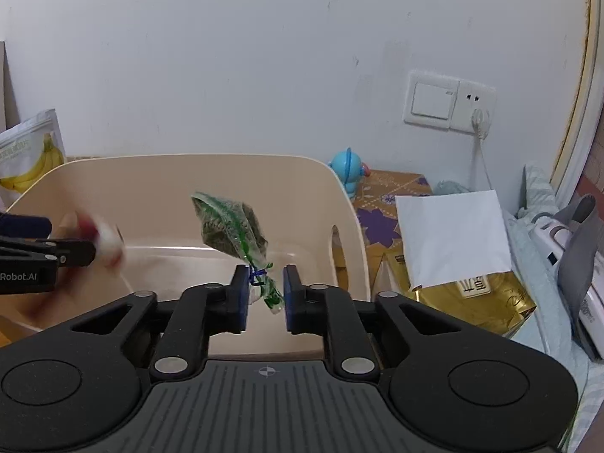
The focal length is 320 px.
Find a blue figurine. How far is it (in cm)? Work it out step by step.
Pixel: (348, 169)
Endpoints: (338, 152), (358, 184)
Apparent size = sqrt((358 - 338)**2 + (184 - 152)**2) = 38 px
Real size ~ 5.3 cm
Distance from the camera = focal length * real size / apparent size = 320 * 5.3 / 38 = 44.6 cm
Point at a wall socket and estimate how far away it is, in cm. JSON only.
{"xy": [467, 110], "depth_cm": 43.3}
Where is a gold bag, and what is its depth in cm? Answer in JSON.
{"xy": [476, 300], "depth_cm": 20.4}
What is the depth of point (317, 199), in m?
0.289
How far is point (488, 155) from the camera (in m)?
0.474
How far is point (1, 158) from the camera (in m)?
0.311
